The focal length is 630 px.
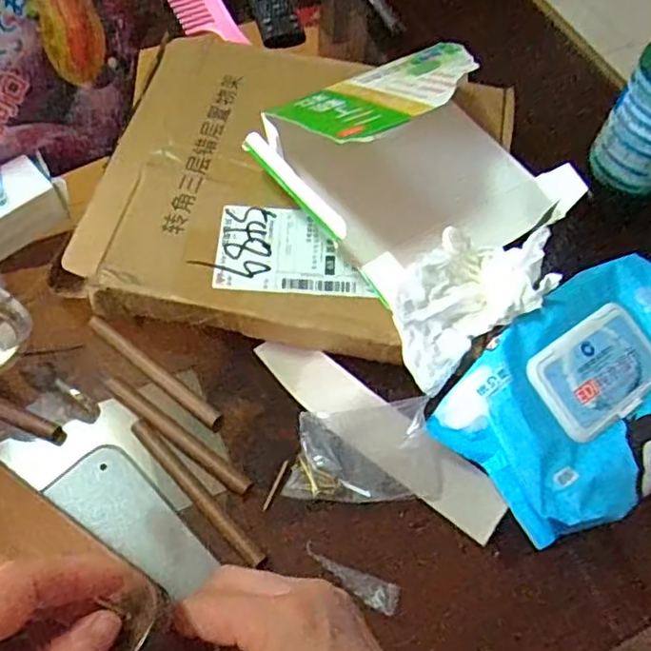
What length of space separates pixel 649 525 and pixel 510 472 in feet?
1.34

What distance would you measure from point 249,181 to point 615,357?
30.1 cm

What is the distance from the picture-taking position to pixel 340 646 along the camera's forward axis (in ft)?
0.83

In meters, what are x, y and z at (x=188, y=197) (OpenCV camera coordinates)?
(-0.107, -0.100, 0.491)

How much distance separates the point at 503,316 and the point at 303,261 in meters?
0.15

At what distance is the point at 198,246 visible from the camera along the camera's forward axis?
0.47m

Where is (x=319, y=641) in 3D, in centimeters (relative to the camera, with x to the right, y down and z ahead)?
(-0.2, 12.6, 25.0)

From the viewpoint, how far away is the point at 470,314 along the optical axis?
43.2 cm

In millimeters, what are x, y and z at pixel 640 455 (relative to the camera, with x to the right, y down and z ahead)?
(196, 81, 390)

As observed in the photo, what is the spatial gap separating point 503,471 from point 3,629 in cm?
28.9

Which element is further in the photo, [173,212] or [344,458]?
[173,212]

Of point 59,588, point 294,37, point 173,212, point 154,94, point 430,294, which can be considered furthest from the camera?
point 294,37

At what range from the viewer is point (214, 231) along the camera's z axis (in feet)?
1.56

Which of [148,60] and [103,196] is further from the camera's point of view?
[148,60]

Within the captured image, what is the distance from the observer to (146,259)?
0.46 meters

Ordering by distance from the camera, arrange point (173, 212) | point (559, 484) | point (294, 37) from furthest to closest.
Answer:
point (294, 37) → point (173, 212) → point (559, 484)

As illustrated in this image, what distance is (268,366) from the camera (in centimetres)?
46.7

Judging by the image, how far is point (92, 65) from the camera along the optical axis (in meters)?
0.53

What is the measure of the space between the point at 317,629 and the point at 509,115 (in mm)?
455

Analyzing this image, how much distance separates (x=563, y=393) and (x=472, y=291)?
0.297 ft

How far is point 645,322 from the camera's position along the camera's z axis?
434 mm

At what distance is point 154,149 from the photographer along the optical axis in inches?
20.06

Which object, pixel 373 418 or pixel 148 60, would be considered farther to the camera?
pixel 148 60
